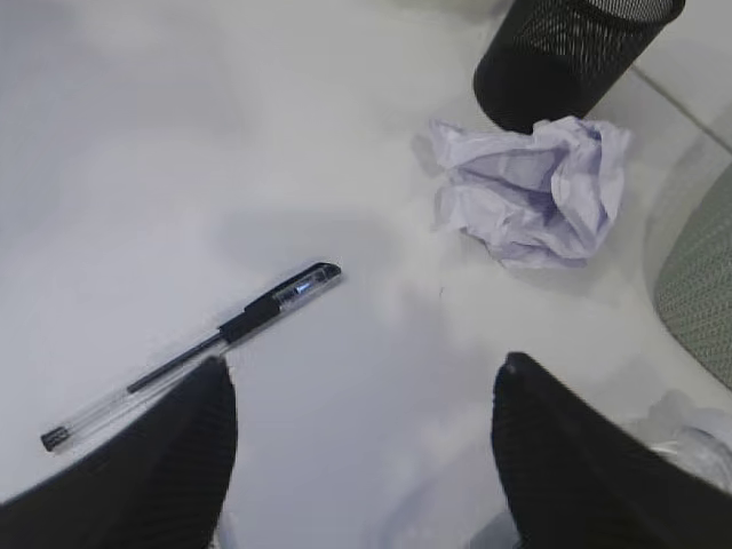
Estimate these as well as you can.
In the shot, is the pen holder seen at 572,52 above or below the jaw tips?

above

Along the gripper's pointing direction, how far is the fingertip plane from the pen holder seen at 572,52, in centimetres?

about 22.3cm

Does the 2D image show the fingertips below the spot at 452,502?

no

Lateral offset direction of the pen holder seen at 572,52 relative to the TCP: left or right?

right

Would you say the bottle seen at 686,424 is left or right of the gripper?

right

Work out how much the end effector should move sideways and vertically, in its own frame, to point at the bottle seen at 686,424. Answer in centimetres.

16.4cm to the right, 12.2cm down

